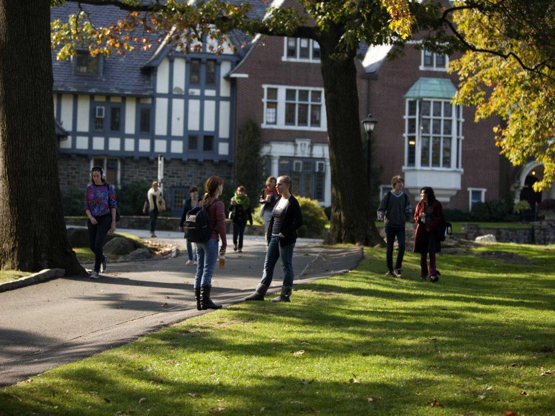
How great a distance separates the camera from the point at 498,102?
21833 mm

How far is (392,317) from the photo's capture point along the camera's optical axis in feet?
30.7

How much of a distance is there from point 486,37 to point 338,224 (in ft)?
21.7

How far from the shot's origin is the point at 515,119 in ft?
68.6

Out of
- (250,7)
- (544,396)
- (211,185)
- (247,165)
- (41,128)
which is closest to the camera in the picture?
(544,396)

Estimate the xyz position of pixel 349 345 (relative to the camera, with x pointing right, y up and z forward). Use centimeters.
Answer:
(72, -137, 755)

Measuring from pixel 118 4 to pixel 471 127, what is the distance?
79.6 feet

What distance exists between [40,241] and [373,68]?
28.5 meters

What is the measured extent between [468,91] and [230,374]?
18043mm

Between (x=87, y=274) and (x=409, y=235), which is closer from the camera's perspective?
(x=87, y=274)

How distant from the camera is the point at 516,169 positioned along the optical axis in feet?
133

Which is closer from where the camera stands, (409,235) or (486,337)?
(486,337)

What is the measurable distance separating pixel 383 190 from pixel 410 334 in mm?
30416

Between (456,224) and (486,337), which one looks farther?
(456,224)

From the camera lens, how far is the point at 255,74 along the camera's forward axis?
37064 millimetres

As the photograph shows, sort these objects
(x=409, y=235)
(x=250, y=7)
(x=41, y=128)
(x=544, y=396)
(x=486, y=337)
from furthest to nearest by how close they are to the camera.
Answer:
(x=409, y=235) > (x=250, y=7) > (x=41, y=128) > (x=486, y=337) > (x=544, y=396)

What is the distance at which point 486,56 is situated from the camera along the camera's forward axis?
2160 cm

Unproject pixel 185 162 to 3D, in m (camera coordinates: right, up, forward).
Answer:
(-4.59, 2.28, 37.88)

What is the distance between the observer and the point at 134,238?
2060 centimetres

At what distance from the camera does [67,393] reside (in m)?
5.59

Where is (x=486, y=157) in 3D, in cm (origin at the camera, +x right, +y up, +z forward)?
(1082, 263, 3917)

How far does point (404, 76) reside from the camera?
125 feet

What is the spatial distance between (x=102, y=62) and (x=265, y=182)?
994cm
